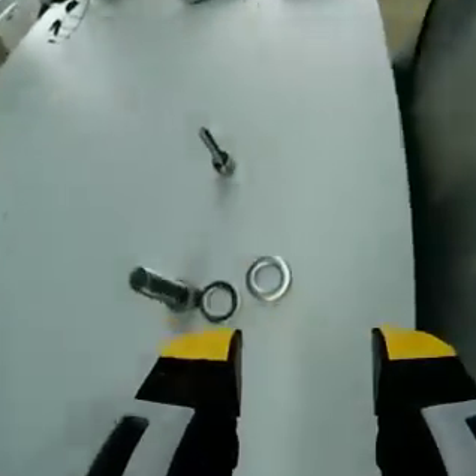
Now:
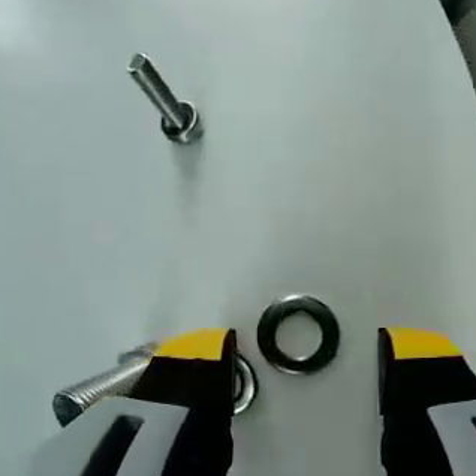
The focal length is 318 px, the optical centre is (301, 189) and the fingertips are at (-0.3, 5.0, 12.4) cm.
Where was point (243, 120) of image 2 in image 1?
[270, 168]
